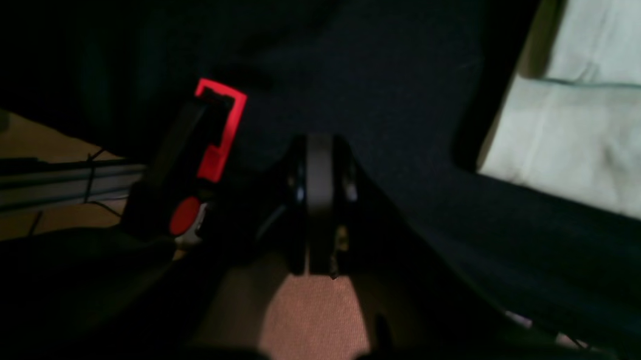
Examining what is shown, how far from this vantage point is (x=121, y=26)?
0.685 ft

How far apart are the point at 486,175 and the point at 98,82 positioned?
0.243 meters

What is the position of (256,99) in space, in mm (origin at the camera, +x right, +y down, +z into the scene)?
(-37, -47, 191)

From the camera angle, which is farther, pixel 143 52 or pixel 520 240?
pixel 143 52

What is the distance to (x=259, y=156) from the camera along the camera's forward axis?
0.193 m

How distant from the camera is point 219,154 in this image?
0.190 m

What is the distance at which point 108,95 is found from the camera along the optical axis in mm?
215

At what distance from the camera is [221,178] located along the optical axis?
200mm

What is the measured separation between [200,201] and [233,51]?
0.090 metres

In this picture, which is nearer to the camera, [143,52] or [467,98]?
[467,98]

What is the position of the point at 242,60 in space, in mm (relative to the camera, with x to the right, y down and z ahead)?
(-45, -70, 191)

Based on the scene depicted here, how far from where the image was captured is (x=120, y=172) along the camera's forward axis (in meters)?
0.578

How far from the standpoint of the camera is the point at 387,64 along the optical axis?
0.169 metres

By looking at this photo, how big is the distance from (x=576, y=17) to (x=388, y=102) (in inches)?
3.39

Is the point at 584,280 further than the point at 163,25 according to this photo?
No

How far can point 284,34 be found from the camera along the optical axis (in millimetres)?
183

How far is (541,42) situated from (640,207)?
0.083 meters

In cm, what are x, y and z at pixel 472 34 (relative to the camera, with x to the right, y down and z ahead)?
(7.2, -6.9, 15.6)

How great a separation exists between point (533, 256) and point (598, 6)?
114mm

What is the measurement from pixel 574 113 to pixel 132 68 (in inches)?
9.67

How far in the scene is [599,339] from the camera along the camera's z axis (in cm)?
15.7
